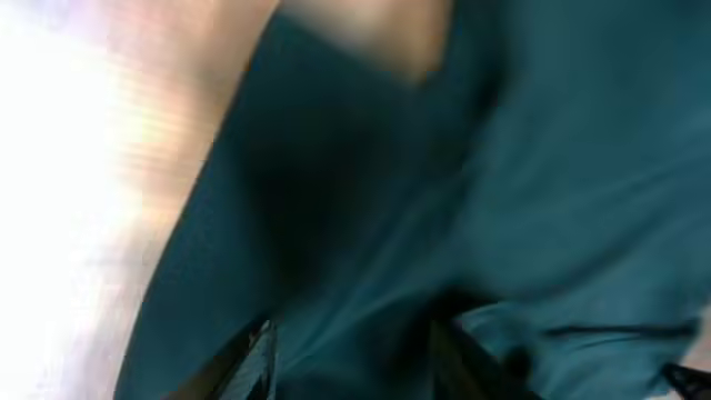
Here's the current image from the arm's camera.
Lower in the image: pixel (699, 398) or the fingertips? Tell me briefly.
Pixel (699, 398) is lower in the image.
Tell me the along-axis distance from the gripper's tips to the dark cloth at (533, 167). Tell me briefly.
Roughly 77 millimetres ahead of the tips.
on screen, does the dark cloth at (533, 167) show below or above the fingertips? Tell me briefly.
The dark cloth at (533, 167) appears above the fingertips in the photo.
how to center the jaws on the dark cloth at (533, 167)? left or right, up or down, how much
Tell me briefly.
The offset is 78 millimetres right and 16 millimetres up.
